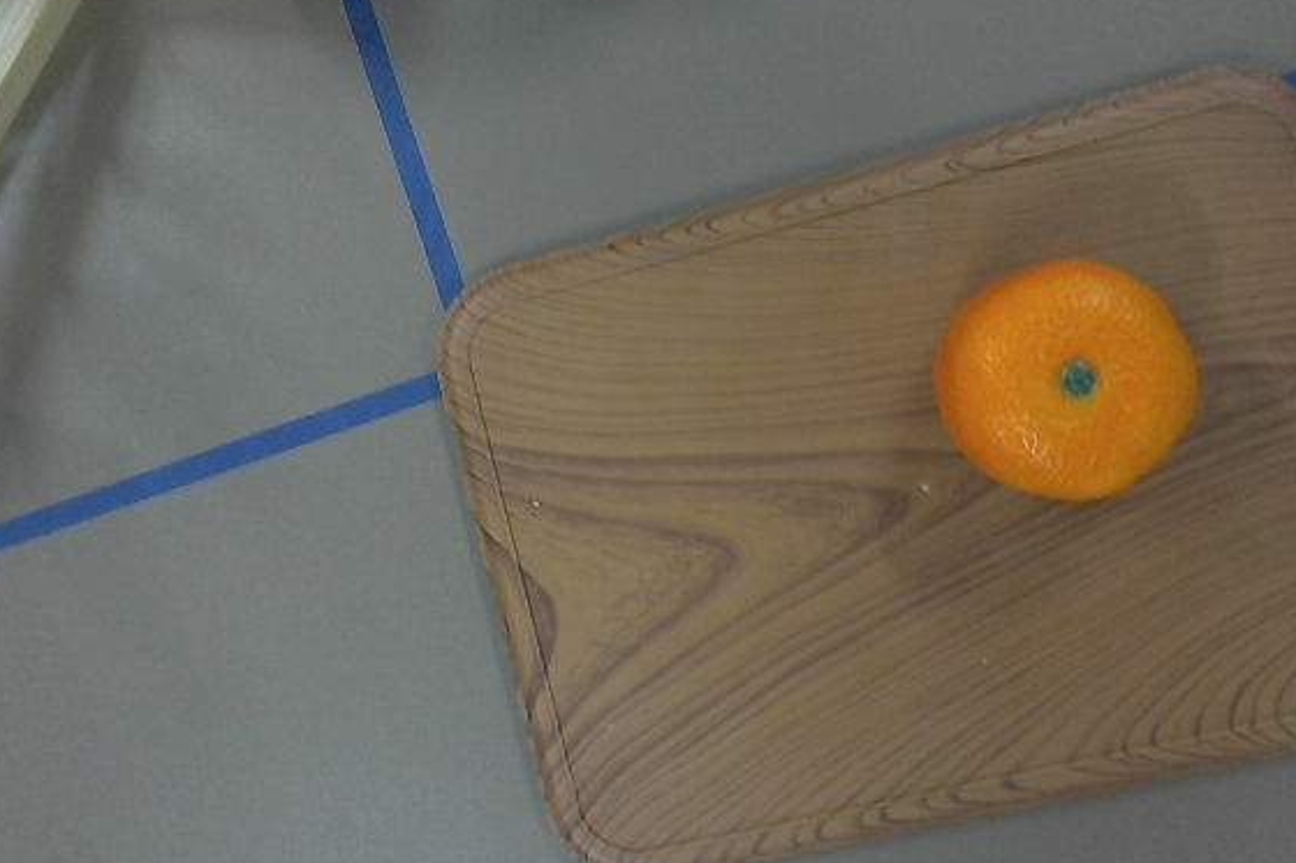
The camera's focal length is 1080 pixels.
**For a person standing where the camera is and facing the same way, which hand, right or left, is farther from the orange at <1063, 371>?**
left

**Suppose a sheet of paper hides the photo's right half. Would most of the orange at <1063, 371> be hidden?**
yes

